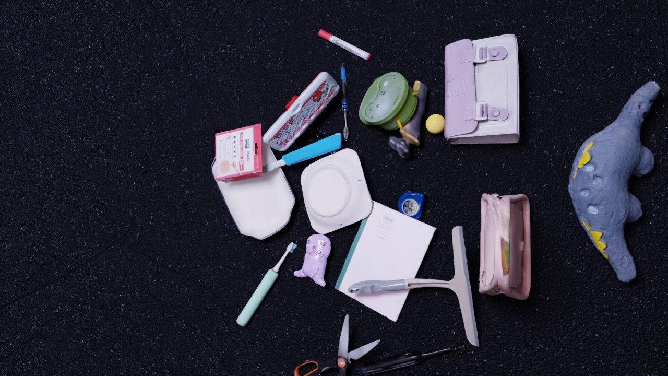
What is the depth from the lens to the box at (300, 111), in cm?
106.4
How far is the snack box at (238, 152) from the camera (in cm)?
109.6
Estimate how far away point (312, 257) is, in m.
1.025
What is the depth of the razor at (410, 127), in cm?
101.0
